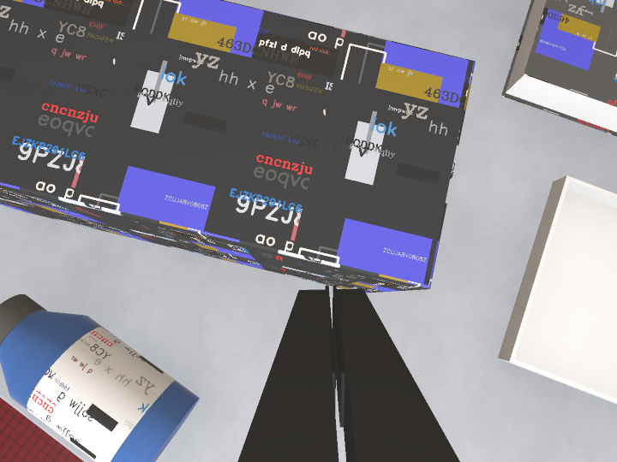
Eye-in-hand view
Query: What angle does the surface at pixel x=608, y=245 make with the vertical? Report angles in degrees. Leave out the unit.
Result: 90
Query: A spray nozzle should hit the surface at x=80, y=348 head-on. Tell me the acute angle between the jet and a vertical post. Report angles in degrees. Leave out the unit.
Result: 43
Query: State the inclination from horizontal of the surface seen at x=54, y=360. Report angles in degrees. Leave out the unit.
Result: 18
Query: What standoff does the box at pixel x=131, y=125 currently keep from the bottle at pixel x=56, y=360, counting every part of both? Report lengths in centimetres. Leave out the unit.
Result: 4
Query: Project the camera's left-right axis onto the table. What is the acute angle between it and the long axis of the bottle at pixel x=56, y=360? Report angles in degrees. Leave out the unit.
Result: 35
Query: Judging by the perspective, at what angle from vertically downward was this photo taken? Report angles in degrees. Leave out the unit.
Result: 8
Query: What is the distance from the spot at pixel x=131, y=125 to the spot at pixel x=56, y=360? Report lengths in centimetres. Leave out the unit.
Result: 13
